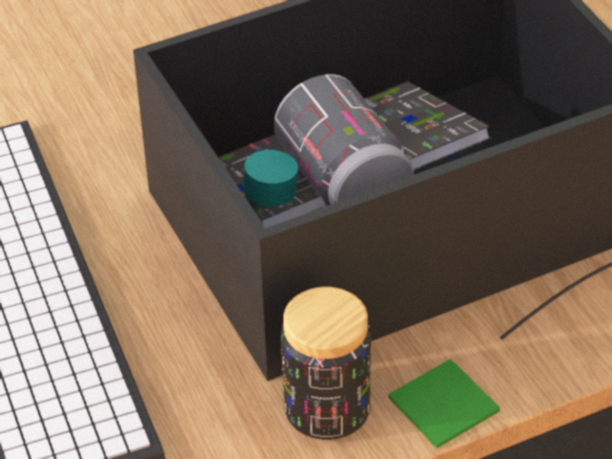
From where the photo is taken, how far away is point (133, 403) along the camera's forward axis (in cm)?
151.8

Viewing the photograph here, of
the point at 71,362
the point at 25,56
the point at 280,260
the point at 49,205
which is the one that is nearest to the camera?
the point at 280,260

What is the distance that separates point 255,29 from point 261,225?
0.259 metres

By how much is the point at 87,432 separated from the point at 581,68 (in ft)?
1.801

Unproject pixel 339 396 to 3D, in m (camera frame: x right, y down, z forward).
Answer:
(0.027, 0.132, 1.460)

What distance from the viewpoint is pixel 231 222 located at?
1486 mm

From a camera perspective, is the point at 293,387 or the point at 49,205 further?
the point at 49,205

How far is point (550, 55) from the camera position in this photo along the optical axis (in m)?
1.702

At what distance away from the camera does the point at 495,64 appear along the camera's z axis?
180.5cm

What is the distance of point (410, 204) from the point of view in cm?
148.4

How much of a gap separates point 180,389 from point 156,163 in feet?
0.733

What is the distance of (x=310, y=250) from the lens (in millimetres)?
1464

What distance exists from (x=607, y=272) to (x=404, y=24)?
299mm

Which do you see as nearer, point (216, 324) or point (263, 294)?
point (263, 294)

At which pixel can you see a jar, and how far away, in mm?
[338, 140], 1510 mm

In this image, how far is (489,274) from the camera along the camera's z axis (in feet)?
5.226

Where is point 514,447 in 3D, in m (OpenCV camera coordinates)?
(0.284, 0.296, 2.504)

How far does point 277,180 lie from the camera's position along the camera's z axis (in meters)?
1.520
